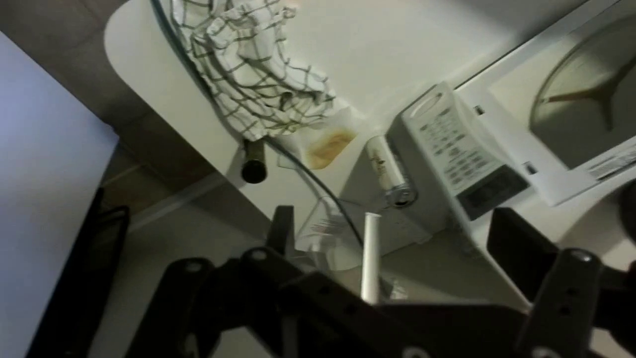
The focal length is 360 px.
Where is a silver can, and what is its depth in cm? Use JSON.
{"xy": [400, 193], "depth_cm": 61.4}
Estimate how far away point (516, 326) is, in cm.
8.7
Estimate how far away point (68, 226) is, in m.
1.02
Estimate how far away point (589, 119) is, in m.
0.70
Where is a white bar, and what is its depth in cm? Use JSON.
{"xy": [369, 290], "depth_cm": 64.4}
